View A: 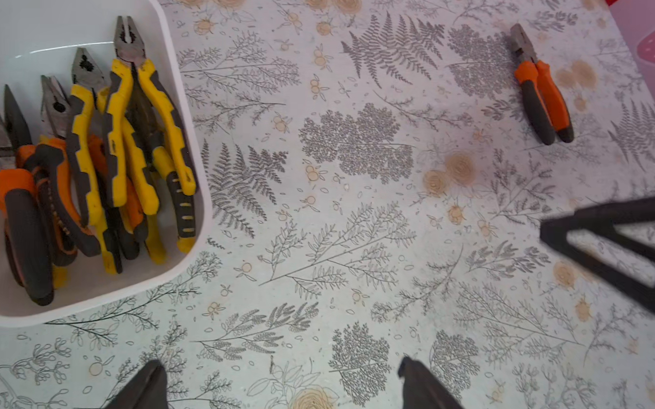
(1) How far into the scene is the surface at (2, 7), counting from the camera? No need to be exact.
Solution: Approximately 22cm
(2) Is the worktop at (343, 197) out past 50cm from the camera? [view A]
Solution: No
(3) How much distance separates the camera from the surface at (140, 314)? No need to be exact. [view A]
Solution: Approximately 26cm
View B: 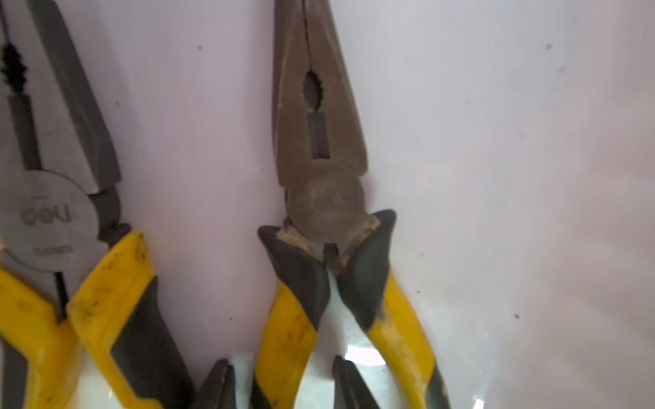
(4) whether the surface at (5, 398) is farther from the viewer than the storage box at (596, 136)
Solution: No
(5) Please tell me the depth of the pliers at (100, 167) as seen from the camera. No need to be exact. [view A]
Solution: Approximately 23cm
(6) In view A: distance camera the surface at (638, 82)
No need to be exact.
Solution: Approximately 52cm
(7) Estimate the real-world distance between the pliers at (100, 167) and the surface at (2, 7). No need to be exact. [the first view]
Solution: Approximately 14cm
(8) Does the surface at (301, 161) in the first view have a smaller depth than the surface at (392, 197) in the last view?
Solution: No
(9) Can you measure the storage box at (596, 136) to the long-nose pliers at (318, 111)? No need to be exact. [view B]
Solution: Approximately 8cm
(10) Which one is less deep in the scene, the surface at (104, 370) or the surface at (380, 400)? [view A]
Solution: The surface at (104, 370)
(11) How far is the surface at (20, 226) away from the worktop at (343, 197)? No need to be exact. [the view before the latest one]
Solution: Approximately 26cm
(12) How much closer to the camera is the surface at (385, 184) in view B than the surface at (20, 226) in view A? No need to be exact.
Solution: 10cm
